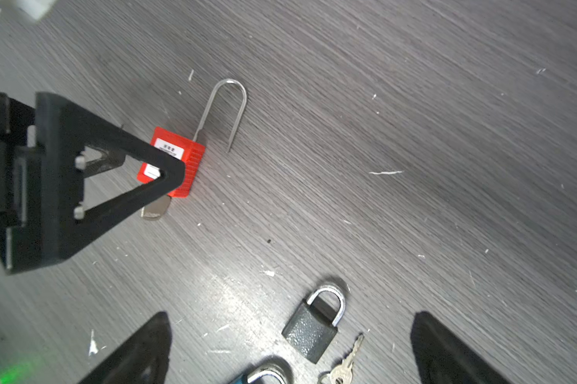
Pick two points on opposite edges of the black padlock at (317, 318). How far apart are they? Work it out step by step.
Actual size ≈ 3.1 cm
Opposite edges: (299, 306), (336, 332)
Size in pixels = √((336 − 299)² + (332 − 306)²) = 45 px
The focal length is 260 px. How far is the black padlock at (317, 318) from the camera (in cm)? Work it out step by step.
Distance from the camera = focal length × actual size / size in pixels = 260 × 3.1 / 45 = 17.9 cm
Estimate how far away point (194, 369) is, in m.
0.212
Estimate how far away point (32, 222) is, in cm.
10.1
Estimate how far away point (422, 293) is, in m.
0.184
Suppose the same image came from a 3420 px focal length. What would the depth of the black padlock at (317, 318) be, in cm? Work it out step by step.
Distance from the camera = focal length × actual size / size in pixels = 3420 × 3.1 / 45 = 235.6 cm
